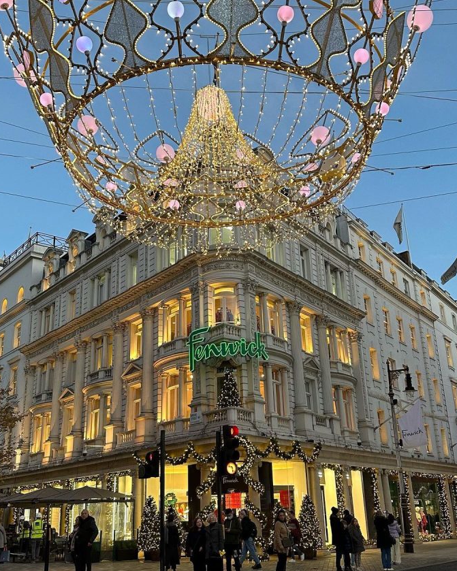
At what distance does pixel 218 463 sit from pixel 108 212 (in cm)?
714

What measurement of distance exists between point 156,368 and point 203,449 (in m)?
5.19

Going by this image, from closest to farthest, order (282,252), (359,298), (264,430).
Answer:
(264,430) → (282,252) → (359,298)

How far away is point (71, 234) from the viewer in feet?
132

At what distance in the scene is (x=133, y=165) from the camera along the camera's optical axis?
11208 millimetres

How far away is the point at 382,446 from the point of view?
33.8m

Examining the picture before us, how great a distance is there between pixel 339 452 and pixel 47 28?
24708 mm

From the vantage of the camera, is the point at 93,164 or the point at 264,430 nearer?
the point at 93,164

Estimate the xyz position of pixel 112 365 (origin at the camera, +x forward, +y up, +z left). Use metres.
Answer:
(32.28, -4.25, 6.13)

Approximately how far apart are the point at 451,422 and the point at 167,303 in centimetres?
2463

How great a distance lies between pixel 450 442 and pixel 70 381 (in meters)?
26.0

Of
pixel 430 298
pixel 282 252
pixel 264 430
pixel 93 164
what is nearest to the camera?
pixel 93 164

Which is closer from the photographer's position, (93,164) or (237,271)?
(93,164)

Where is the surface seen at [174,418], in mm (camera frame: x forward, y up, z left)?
(27198, -5947, 2398)

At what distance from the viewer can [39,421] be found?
125 feet

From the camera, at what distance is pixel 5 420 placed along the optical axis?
30.8 m

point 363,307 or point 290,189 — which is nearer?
point 290,189

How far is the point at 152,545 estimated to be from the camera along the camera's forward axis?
22.6 metres

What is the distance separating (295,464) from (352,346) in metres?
9.00

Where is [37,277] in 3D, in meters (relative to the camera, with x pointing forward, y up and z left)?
(43.49, 0.58, 13.61)

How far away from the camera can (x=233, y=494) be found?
24477 millimetres

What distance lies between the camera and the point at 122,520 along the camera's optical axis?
2922cm

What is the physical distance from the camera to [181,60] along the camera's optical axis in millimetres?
8583
